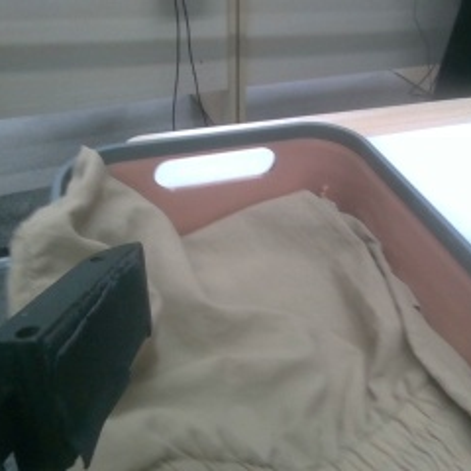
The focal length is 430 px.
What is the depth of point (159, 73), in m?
1.346
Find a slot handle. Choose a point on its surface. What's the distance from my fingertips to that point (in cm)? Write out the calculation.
Where the fingertips would meet: pixel (325, 260), depth ≈ 11.2 cm
Slot handle: pixel (212, 167), depth ≈ 31.2 cm
Ahead = object depth − fingertip depth = 31.2 − 11.2 = 20.0 cm
Right of the fingertips ≈ -6.4 cm
Down from the fingertips ≈ -5.6 cm
Total distance = √(ahead² + right² + down²) = √(20.0² + (-6.4)² + (-5.6)²) = 21.7 cm
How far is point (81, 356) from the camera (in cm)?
6.8
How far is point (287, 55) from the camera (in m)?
1.559
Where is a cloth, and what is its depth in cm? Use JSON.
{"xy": [283, 324], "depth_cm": 22.3}
